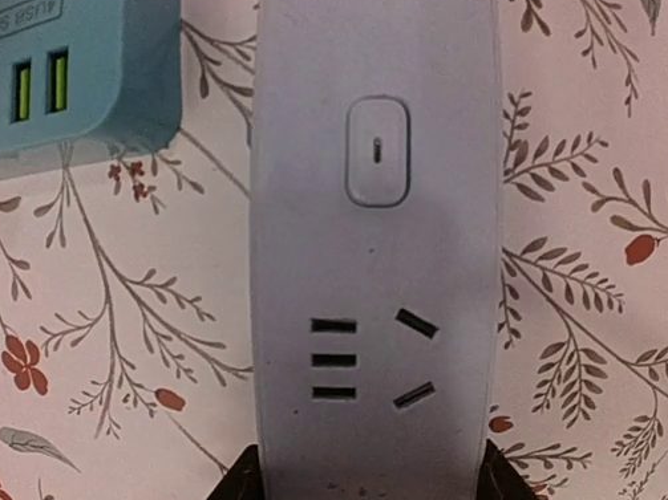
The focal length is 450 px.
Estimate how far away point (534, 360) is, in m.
0.108
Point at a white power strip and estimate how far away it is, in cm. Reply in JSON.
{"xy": [380, 88], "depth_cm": 6.3}
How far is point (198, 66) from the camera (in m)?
0.099
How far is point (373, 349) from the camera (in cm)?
6.9
